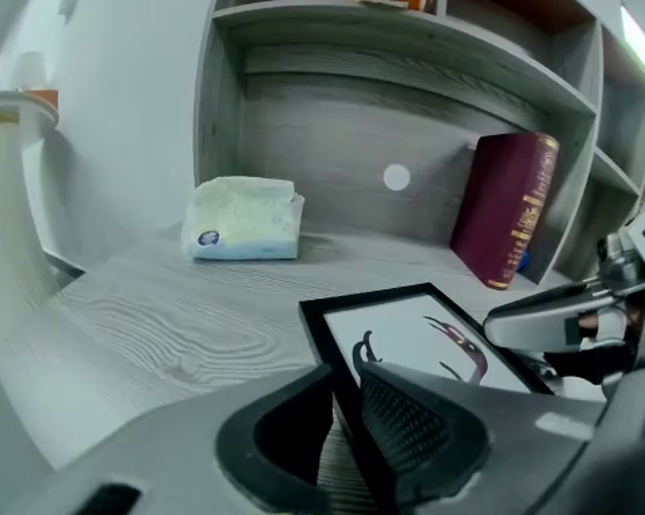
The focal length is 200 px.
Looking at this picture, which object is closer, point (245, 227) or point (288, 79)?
point (245, 227)

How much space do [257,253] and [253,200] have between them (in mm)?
63

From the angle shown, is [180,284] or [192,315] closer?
[192,315]

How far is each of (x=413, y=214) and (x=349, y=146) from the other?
0.178 m

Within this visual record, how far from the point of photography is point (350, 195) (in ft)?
1.258

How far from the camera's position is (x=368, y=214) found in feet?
1.291

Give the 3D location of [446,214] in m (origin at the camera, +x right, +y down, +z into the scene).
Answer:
(0.247, -0.089, 0.362)

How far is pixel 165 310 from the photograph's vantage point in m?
0.154

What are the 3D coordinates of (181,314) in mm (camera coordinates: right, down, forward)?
(-120, 47, 153)

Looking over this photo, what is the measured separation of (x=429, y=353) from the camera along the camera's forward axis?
0.133 meters

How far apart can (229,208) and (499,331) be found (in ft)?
0.970

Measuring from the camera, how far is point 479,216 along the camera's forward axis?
0.279m

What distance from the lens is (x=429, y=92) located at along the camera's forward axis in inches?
10.79

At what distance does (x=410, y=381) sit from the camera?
0.246 feet

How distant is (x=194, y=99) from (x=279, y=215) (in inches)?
8.65

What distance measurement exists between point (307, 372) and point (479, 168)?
0.397 m

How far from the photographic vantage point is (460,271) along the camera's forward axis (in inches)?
11.00

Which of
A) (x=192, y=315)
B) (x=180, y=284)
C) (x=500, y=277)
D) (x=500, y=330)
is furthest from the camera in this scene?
(x=500, y=277)

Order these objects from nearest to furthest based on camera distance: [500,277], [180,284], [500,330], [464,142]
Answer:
[500,330] → [180,284] → [500,277] → [464,142]

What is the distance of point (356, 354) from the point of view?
0.133 metres

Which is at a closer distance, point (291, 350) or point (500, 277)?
point (291, 350)

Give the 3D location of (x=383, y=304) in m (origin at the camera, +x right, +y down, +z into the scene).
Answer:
(0.055, 0.043, 0.175)

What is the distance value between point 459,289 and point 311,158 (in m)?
0.331
